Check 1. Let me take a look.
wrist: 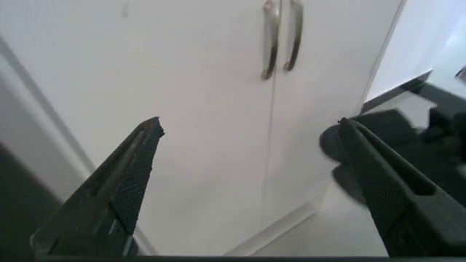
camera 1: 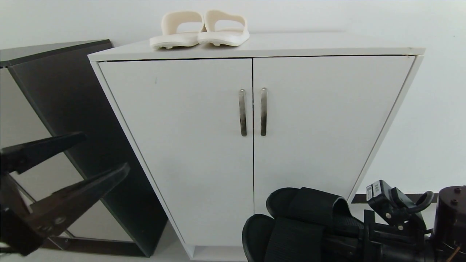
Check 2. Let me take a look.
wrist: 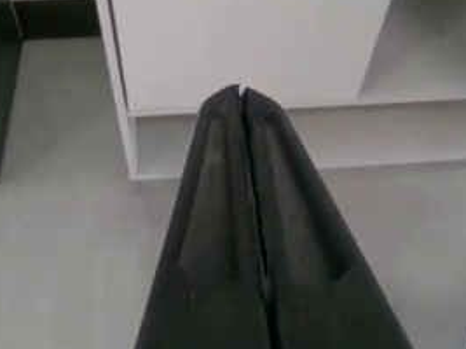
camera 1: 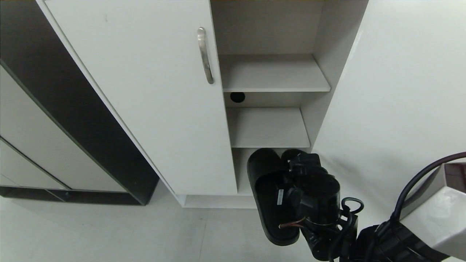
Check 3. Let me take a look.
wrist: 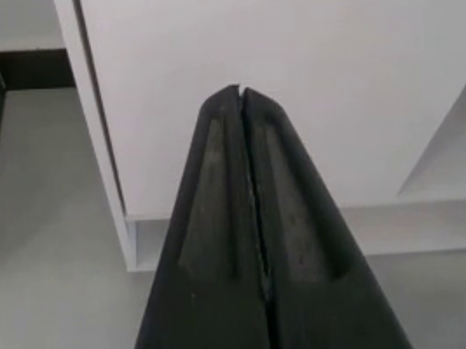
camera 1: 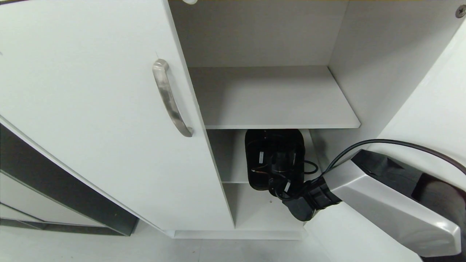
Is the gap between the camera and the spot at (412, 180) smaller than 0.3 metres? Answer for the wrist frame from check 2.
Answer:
Nope.
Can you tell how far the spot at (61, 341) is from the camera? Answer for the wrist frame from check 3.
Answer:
0.584 metres.
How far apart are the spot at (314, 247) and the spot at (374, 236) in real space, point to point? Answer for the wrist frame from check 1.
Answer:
0.209 metres.
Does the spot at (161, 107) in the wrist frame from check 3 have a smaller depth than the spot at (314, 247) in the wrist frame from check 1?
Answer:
Yep.
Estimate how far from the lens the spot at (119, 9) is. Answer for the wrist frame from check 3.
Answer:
0.297 metres.
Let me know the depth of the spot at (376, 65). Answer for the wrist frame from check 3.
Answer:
0.362 metres.
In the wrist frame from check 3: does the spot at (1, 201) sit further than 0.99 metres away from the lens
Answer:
Nope.
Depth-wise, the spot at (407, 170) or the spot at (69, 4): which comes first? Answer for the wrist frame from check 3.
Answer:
The spot at (69, 4).
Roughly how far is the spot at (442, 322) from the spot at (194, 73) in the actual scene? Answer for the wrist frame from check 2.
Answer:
0.378 metres.
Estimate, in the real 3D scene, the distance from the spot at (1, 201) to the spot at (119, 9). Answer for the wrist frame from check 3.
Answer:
0.434 metres.
